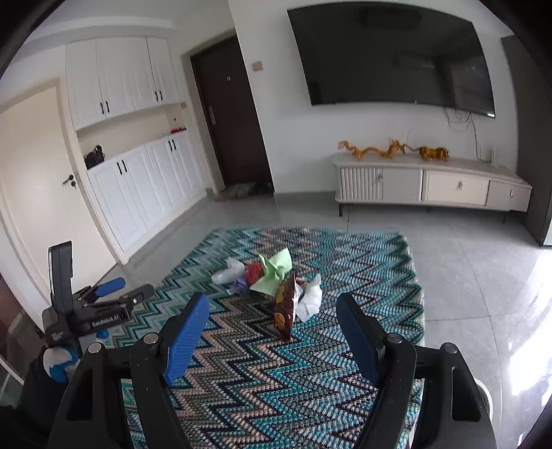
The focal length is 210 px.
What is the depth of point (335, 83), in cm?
114.7
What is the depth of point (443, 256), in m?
0.921
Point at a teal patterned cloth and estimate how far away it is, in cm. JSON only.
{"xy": [250, 389], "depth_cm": 24.4}
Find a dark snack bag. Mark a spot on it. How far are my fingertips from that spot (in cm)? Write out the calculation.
Where the fingertips would meet: at (274, 299), depth ≈ 12.9 cm
Dark snack bag: at (290, 292), depth ≈ 31.6 cm
Forward = object depth - fingertip depth = 31.6 - 12.9 = 18.7 cm
Right of the fingertips ≈ 2.6 cm
Down from the fingertips ≈ 4.2 cm
Total distance = √(forward² + right² + down²) = √(18.7² + 2.6² + 4.2²) = 19.3 cm
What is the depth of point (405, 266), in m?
0.356
